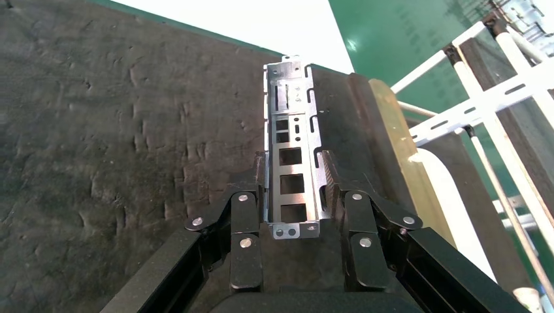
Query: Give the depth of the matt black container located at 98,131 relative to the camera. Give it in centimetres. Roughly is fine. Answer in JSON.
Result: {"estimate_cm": 14}
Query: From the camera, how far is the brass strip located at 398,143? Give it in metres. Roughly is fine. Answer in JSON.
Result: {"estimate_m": 0.28}
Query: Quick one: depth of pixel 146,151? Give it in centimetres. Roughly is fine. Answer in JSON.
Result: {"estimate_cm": 15}
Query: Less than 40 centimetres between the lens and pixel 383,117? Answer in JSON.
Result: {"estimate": true}
